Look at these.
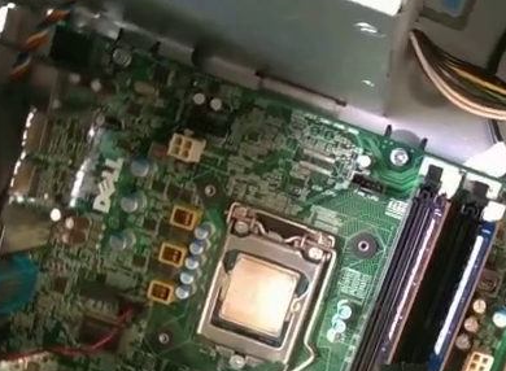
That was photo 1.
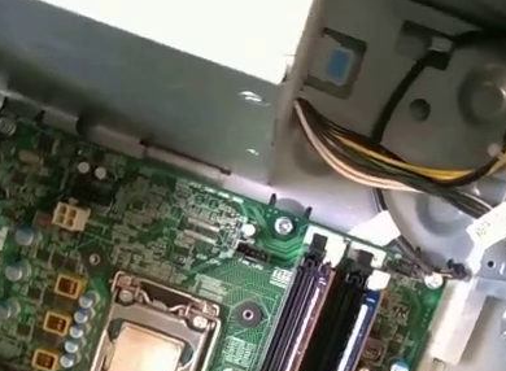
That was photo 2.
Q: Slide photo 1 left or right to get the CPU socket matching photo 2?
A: Left
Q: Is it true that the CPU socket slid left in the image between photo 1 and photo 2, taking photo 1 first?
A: Yes
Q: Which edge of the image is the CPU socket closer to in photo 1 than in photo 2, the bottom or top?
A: Top
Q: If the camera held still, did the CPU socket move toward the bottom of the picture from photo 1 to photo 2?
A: Yes
